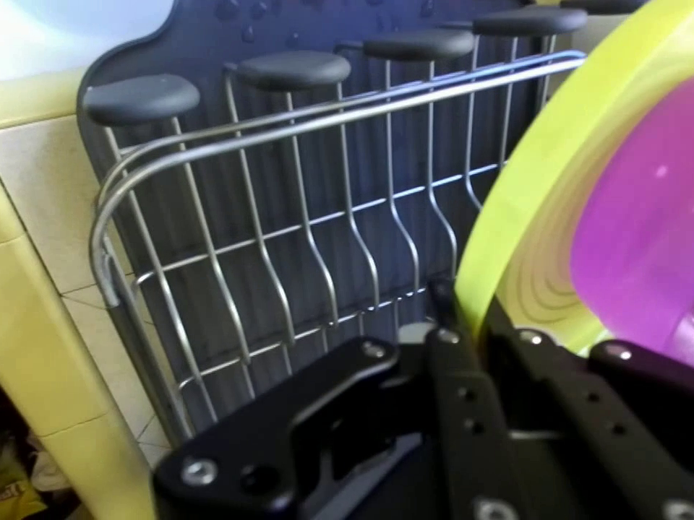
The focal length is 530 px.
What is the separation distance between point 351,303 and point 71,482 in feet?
0.856

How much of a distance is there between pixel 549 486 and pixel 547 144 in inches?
3.15

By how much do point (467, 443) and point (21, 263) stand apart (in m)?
0.313

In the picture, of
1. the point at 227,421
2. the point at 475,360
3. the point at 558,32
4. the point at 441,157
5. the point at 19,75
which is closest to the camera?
the point at 227,421

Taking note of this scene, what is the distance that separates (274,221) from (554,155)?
0.219 meters

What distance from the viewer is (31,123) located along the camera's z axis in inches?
11.35

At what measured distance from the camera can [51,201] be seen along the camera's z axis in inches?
12.25

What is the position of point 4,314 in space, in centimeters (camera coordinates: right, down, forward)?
(-20.6, 3.3, 32.6)

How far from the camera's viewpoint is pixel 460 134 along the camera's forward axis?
1.151 feet

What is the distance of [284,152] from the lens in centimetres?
30.5

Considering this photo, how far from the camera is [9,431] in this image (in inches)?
31.75

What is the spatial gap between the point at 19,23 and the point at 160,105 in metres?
0.166

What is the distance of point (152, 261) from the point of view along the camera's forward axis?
30.1cm

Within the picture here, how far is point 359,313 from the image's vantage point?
39.2cm

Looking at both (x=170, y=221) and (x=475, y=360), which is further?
(x=170, y=221)

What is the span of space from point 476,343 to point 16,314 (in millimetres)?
302

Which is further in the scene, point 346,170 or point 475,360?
point 346,170

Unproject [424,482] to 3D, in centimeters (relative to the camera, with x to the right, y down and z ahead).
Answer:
(1.2, 3.6, 8.4)

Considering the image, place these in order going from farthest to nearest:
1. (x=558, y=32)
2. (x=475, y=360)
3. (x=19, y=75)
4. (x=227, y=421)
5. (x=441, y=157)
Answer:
1. (x=441, y=157)
2. (x=19, y=75)
3. (x=558, y=32)
4. (x=475, y=360)
5. (x=227, y=421)

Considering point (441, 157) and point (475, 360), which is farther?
point (441, 157)

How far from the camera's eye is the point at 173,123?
28.8 cm

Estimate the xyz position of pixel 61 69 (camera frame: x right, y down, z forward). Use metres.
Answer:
(-0.157, -0.105, 0.296)

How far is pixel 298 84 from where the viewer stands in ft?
0.632
